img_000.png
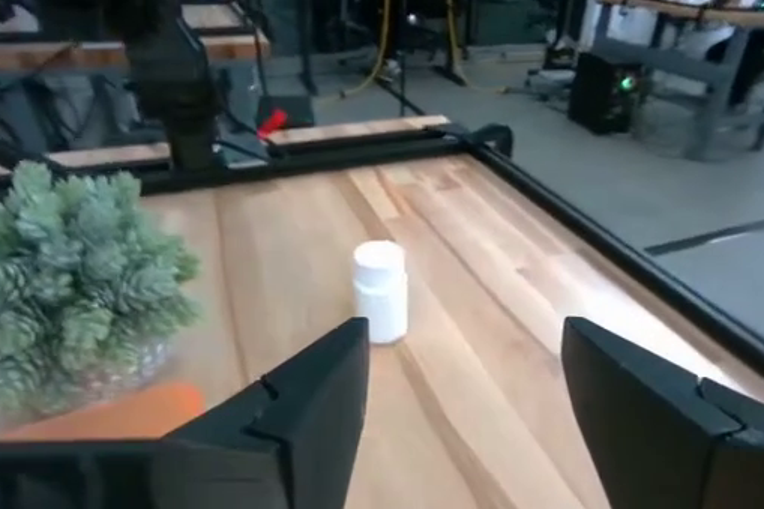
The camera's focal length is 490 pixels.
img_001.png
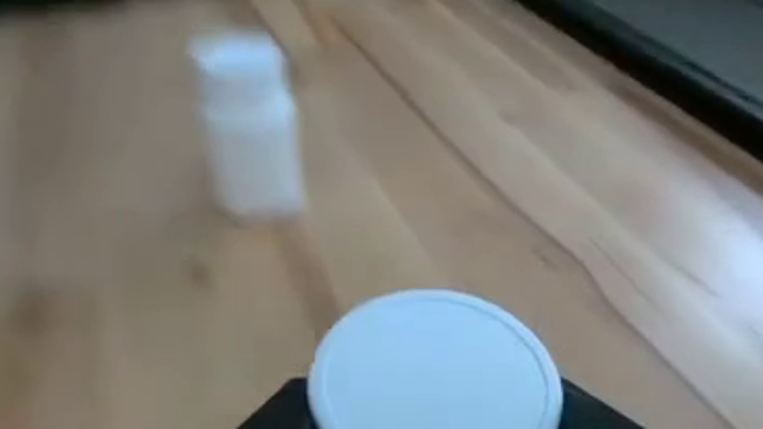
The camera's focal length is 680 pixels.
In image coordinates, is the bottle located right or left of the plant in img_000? Right.
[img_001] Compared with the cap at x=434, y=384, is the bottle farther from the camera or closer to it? Farther.
